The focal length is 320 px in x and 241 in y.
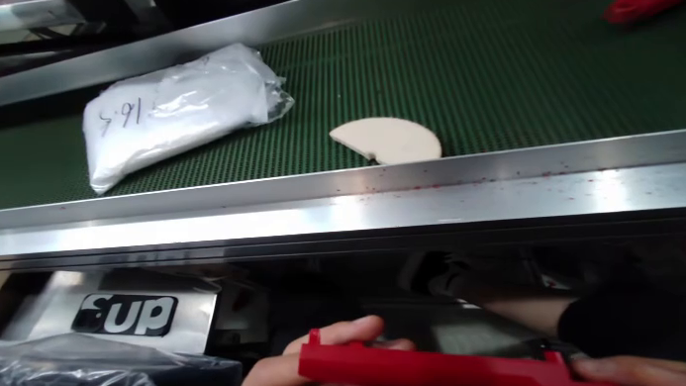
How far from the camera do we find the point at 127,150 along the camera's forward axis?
304 mm

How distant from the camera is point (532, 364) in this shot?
4.65 inches

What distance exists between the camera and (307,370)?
0.118 metres

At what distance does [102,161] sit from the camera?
308 millimetres

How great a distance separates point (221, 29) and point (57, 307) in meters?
0.621

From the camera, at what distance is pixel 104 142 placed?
319 mm

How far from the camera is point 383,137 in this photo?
0.257 meters

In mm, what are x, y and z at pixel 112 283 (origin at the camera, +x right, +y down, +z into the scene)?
(-392, 205, 498)

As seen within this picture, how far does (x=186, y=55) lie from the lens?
1.353ft

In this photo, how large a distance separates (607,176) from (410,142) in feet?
0.412

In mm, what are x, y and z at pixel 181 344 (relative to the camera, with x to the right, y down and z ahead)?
(-246, 306, 440)

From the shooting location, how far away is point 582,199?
0.665 ft

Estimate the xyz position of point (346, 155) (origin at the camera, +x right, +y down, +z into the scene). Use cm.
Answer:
(0.3, -4.1, 27.2)

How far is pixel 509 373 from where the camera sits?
11.7 centimetres
